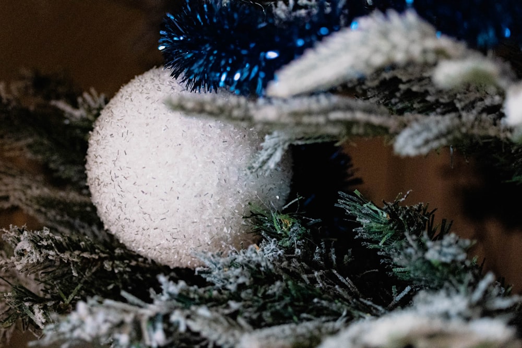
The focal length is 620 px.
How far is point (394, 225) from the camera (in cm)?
24.6
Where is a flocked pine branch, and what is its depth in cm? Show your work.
Position in the image: (365, 53)
Edge pixels: (268, 86), (462, 44)
Size in the image = sqrt((462 - 268)^2 + (86 - 44)^2) = 198 px
Actual size: about 5.6 cm
Distance = focal length * actual size / size in the image = 620 * 5.6 / 198 = 17.5 cm
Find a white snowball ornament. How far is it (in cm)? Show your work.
Position in the image: (175, 175)
Edge pixels: (96, 120), (254, 237)
Size in the image = sqrt((254 - 96)^2 + (237 - 120)^2) = 197 px
Actual size: about 8.2 cm
Distance = focal length * actual size / size in the image = 620 * 8.2 / 197 = 25.8 cm
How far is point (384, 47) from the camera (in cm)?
17.4
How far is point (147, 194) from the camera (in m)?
0.253
